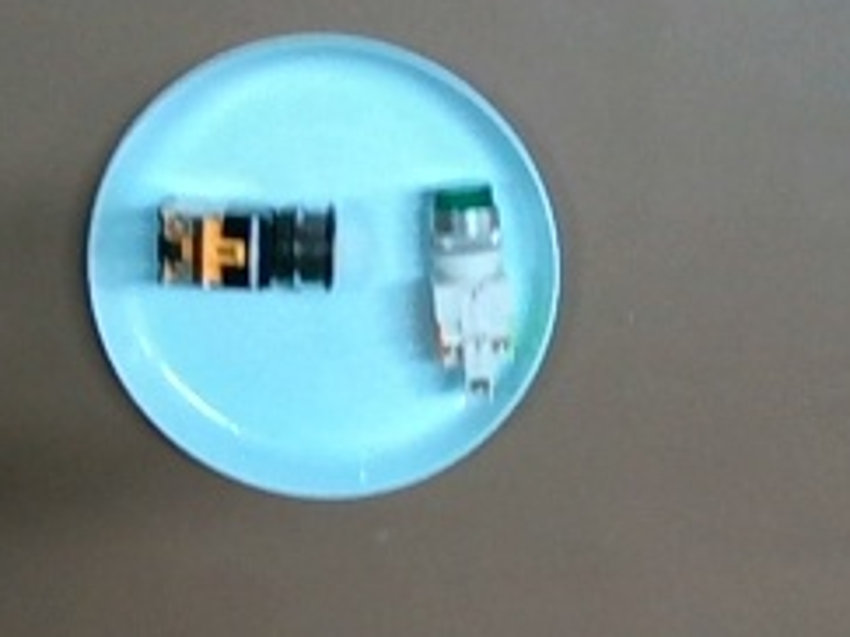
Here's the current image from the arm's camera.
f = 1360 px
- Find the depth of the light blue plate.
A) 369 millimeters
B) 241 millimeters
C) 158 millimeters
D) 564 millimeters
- D)
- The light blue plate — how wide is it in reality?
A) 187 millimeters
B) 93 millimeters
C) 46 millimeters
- A)
